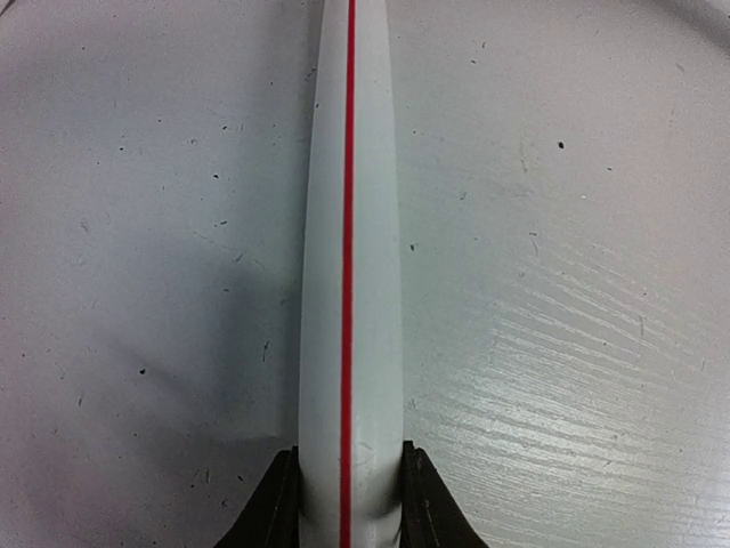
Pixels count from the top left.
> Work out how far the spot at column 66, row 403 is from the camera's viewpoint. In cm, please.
10.6cm
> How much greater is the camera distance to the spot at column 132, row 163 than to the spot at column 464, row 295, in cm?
2.5cm
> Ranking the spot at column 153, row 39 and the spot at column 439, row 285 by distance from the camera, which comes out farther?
the spot at column 153, row 39
